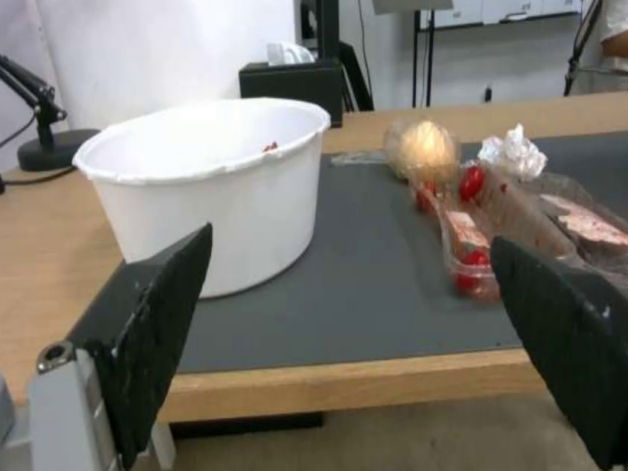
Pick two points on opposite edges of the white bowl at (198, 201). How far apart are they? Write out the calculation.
Actual span ≈ 19.1 cm
Endpoints: (110, 225), (319, 169)
Apparent span = √((319 - 110)² + (225 - 169)²) = 216 px
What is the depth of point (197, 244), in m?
0.118
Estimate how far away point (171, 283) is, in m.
0.100
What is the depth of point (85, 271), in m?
0.378
